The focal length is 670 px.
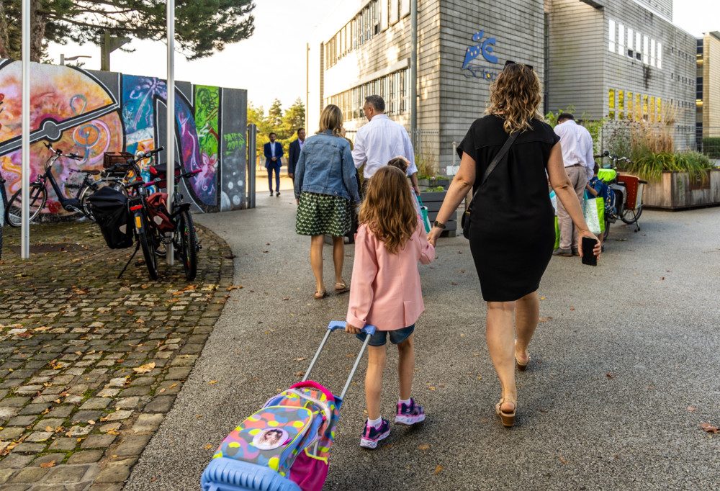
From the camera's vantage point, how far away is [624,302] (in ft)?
21.6

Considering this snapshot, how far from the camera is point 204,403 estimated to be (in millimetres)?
4059

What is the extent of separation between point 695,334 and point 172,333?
14.0 feet

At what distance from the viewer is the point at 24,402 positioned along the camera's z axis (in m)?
4.08

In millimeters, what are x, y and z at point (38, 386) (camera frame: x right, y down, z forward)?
(-2086, 913, 4363)

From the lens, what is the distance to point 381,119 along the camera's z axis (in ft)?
25.2

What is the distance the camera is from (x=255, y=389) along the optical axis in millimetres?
4277

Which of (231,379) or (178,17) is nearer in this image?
(231,379)

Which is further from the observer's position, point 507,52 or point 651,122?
point 507,52

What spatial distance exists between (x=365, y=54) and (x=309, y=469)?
2447 centimetres

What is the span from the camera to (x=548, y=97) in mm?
28797

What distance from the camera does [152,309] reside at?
21.0 feet

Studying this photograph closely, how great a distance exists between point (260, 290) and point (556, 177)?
169 inches

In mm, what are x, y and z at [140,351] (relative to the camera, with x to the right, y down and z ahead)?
(-1668, 808, 5117)

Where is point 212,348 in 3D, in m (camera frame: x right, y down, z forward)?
(-1.14, 0.80, 5.21)

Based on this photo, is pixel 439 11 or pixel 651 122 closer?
pixel 651 122

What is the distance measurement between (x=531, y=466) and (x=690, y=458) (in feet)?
2.57

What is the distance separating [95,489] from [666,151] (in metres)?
14.9

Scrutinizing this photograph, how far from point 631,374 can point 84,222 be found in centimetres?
1122

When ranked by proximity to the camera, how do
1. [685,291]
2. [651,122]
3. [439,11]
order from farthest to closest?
[439,11]
[651,122]
[685,291]

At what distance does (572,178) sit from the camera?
9.10 meters

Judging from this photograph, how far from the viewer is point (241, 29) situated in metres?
21.7

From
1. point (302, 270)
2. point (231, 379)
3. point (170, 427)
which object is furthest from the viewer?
point (302, 270)
